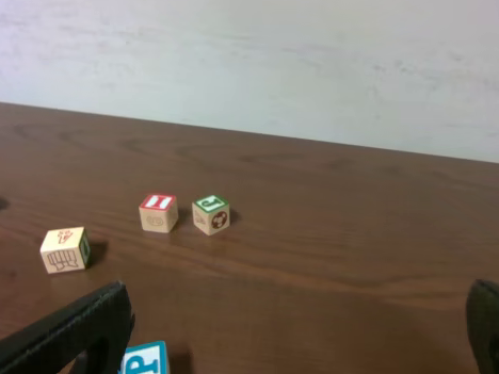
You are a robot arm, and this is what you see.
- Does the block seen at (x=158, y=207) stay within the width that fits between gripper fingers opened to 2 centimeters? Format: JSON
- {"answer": false}
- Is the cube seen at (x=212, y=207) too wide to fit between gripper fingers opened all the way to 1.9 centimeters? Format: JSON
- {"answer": true}
